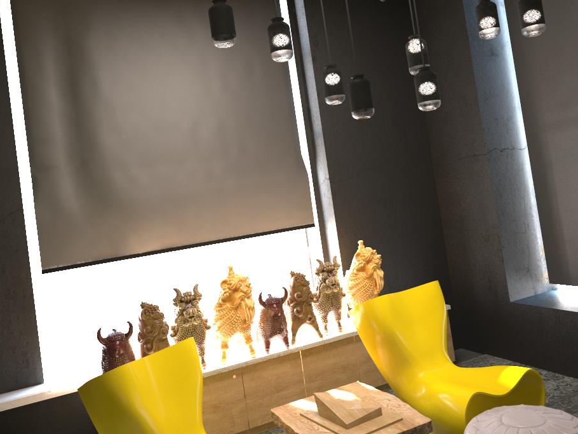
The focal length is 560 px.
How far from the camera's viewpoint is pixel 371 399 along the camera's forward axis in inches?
139

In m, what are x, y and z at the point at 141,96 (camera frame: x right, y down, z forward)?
(-1.14, -0.93, 4.28)

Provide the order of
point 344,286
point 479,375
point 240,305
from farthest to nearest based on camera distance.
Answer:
point 344,286 > point 240,305 > point 479,375

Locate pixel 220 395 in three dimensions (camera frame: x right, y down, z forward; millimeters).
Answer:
(-457, 1189, 3883)

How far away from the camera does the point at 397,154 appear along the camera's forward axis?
5012 millimetres

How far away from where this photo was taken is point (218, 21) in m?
2.67

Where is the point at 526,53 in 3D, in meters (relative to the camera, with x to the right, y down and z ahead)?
(1.97, -1.35, 4.54)

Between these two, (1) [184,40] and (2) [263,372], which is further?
(1) [184,40]

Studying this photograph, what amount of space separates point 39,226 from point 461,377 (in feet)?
9.77

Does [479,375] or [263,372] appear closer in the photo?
[479,375]

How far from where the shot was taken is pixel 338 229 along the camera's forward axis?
474 centimetres

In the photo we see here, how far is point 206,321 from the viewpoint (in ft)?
12.8

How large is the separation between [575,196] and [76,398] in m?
4.00

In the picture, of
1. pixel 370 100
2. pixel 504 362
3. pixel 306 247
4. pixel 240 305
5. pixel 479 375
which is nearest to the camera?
pixel 370 100

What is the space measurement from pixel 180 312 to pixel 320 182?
1737mm

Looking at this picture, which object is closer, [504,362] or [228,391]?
[228,391]

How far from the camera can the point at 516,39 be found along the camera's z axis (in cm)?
460

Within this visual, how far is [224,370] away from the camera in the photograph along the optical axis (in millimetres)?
3853

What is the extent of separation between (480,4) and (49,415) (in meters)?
3.89

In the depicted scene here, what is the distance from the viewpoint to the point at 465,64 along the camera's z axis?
4.59 m

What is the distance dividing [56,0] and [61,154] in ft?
3.78

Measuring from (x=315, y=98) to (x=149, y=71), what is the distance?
1382mm

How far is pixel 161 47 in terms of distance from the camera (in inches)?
172
